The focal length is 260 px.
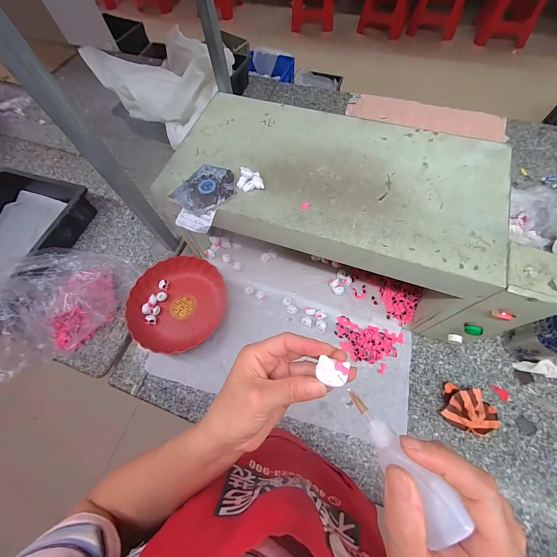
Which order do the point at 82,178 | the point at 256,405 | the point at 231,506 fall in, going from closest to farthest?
the point at 256,405 → the point at 231,506 → the point at 82,178

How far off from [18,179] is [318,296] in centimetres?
104.2

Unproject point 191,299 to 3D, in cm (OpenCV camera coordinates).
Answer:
(-23.1, 5.7, 69.9)

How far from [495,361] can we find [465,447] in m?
0.203

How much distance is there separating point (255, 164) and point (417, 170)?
285 millimetres

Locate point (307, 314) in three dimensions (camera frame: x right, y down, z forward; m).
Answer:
(0.073, 0.088, 0.651)

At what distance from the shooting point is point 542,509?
0.486 metres

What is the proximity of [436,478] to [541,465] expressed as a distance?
0.613 m

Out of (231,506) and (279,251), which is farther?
(279,251)

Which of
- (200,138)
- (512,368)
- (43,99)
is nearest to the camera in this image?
(43,99)

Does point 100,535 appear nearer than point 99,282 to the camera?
Yes

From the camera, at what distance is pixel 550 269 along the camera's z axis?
37.4 centimetres

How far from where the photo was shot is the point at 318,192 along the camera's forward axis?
1.469 ft

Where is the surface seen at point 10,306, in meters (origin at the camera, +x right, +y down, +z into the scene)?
(-0.560, 0.059, 0.547)

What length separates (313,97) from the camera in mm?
1009

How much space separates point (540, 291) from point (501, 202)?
151mm

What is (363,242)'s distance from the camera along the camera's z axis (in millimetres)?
406

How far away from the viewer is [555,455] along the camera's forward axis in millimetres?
519

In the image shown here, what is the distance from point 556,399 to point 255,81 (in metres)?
1.354

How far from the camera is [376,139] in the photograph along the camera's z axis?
49.6 centimetres

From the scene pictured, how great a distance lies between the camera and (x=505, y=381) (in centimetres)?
57.7

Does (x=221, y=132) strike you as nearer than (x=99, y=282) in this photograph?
Yes

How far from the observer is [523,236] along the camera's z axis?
664mm
